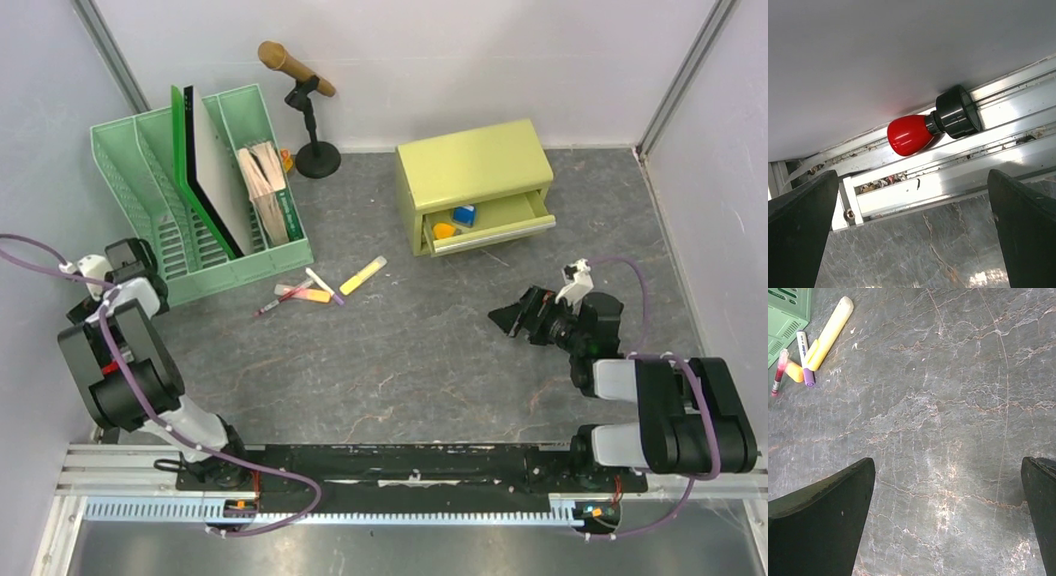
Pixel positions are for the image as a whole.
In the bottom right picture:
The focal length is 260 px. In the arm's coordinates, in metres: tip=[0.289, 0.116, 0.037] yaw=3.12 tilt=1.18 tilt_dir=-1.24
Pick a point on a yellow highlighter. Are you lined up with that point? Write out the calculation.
Yellow highlighter: pixel (831, 330)
Spot straight below the gripper: (981, 464)
Offset right in the picture ≈ -0.224 m
Offset up in the picture ≈ 0.181 m
Picture right, in the arm's axes = (cos(yaw), sin(yaw)) = (cos(3.12), sin(3.12)) = (-1.000, 0.022)
Picture up, in the arm's axes = (-sin(yaw), cos(yaw)) = (-0.022, -1.000)
Move = offset right × picture right + offset up × picture up = -0.224 × (-1.000, 0.022) + 0.181 × (-0.022, -1.000) = (0.220, -0.186) m
New position = tip + move = (0.289, 0.116) + (0.220, -0.186) = (0.509, -0.070) m
Distance to move = √(0.220² + (-0.186)²) = 0.288 m
Lined up (within 0.02 m)? 0.288 ≥ 0.02, so no
